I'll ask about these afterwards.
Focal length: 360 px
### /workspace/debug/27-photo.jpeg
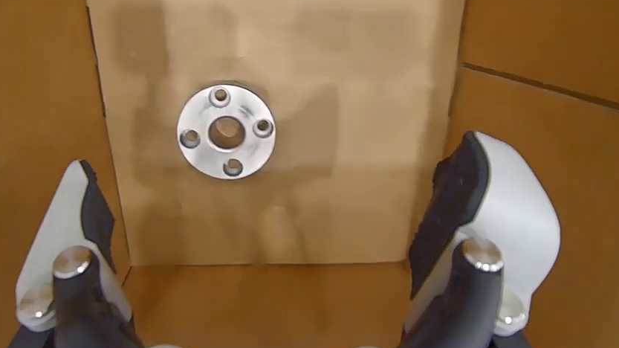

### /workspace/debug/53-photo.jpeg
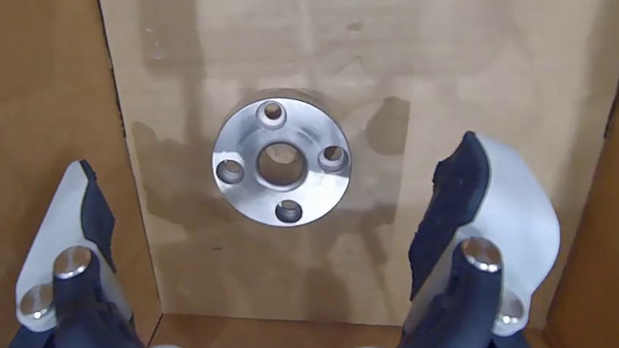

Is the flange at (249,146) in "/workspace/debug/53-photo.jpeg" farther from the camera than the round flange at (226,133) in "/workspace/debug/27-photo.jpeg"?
no
